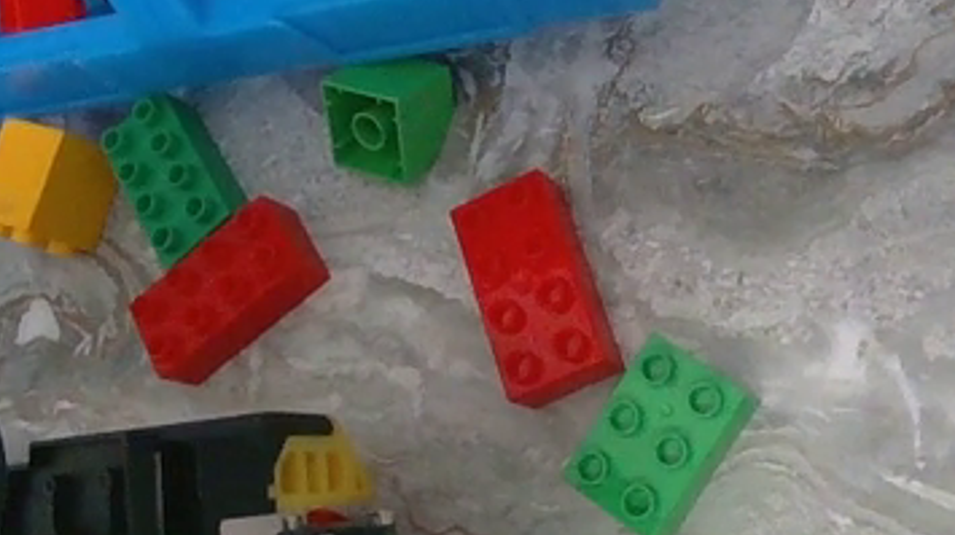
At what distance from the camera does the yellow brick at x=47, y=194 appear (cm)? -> 37.4 centimetres
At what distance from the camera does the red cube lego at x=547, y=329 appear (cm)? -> 30.4 centimetres
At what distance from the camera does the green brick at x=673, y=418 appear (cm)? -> 28.3 centimetres
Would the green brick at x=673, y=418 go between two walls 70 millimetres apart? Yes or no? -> yes
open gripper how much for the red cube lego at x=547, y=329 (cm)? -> 3.4 centimetres
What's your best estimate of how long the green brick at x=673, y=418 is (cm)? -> 4.7 centimetres
